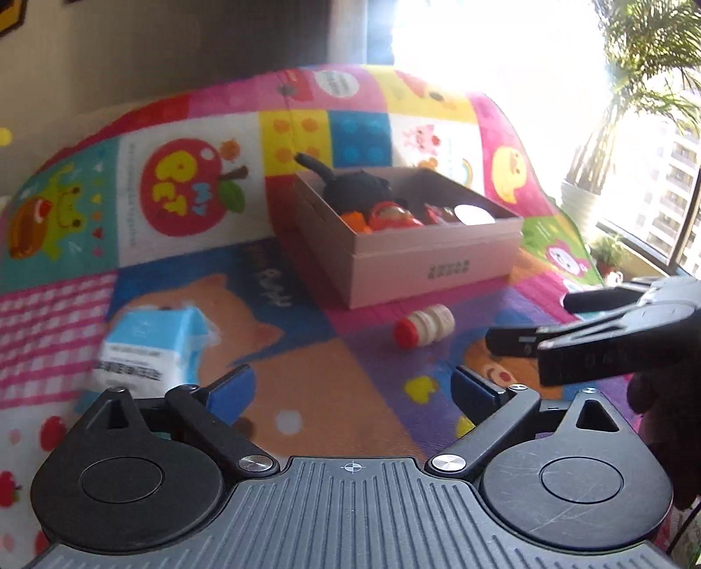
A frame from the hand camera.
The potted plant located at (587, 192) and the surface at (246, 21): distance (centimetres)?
169.9 cm
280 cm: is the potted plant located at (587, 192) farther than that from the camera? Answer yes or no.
no
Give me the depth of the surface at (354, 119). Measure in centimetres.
44.0 cm
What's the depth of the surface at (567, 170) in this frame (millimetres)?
1449 mm
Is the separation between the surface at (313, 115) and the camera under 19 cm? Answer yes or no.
no
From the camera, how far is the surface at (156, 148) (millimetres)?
339 mm
